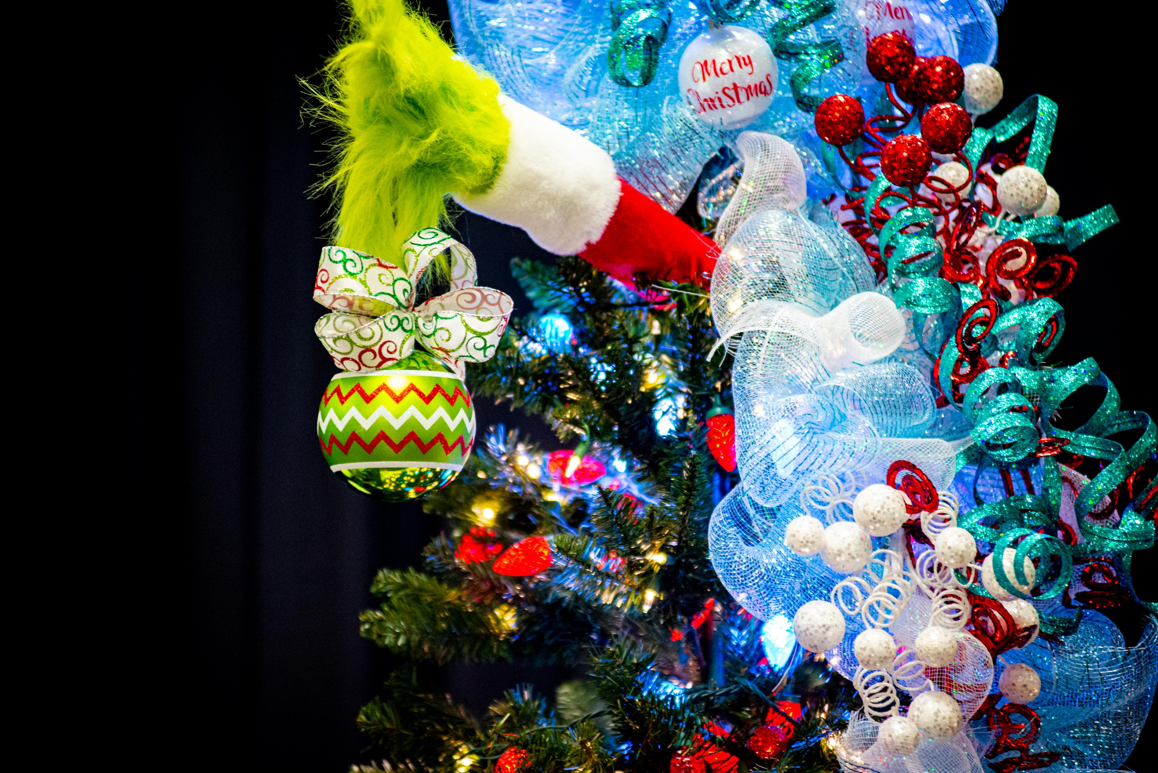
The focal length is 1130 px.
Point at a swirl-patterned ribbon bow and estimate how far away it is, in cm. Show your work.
Location: (393, 312)
Edges: (314, 298), (508, 312)
Size in the image = sqrt((508 - 314)**2 + (312 - 298)**2) = 195 px
Physical size ~ 12.1 cm
Depth = focal length * physical size / size in the image = 1130 * 12.1 / 195 = 70.1 cm
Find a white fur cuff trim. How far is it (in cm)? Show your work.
Location: (550, 184)
Edges: (499, 97), (599, 237)
Size in the image = sqrt((599 - 499)**2 + (237 - 97)**2) = 172 px
Physical size ~ 11.3 cm
Depth = focal length * physical size / size in the image = 1130 * 11.3 / 172 = 74.2 cm
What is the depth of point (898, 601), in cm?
67.8
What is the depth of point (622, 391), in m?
0.814
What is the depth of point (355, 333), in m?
0.694
